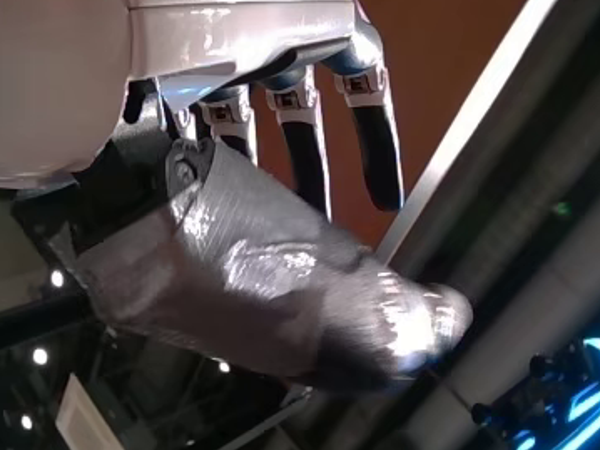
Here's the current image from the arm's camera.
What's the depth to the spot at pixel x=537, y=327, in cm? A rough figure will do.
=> Approx. 227 cm
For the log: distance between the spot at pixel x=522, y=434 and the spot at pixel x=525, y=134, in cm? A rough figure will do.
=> Approx. 199 cm
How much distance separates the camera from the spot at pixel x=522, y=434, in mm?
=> Approx. 388 mm
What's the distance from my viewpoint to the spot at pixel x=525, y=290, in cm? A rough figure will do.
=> Approx. 228 cm
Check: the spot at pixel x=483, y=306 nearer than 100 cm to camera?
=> No
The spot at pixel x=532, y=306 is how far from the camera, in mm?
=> Approx. 2275 mm
